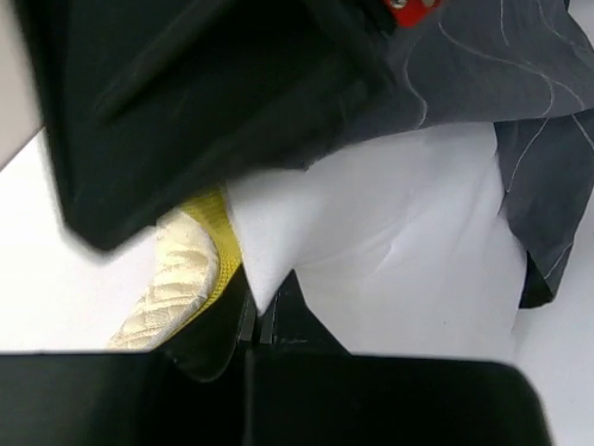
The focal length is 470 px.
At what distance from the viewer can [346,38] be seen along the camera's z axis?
0.07 m

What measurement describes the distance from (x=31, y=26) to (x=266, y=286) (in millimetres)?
73

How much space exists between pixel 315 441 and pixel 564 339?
415 mm

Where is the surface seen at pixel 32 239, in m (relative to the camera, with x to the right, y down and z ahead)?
(-0.299, 0.018, 0.520)

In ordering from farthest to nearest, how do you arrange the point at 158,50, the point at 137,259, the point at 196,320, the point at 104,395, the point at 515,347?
the point at 137,259
the point at 515,347
the point at 196,320
the point at 158,50
the point at 104,395

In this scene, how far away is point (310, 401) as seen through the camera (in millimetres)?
32

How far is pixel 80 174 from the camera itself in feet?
0.29

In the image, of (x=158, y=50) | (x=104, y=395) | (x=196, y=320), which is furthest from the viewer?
(x=196, y=320)

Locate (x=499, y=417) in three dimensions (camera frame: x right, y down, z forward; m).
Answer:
(0.014, 0.013, 0.032)

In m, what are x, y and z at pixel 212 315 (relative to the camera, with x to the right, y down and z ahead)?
(-0.018, 0.019, 0.098)

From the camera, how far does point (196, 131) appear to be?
0.08m

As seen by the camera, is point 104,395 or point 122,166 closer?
point 104,395

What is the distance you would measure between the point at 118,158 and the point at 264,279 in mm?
50

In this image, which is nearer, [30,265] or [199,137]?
[199,137]

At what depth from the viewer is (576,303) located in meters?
0.38

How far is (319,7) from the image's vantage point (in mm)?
67

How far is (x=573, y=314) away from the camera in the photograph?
1.246 ft

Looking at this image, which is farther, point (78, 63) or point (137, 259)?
point (137, 259)

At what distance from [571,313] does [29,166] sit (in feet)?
1.90

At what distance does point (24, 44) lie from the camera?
2.85 inches

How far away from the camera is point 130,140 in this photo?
3.26 inches

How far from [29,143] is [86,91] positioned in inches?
21.94
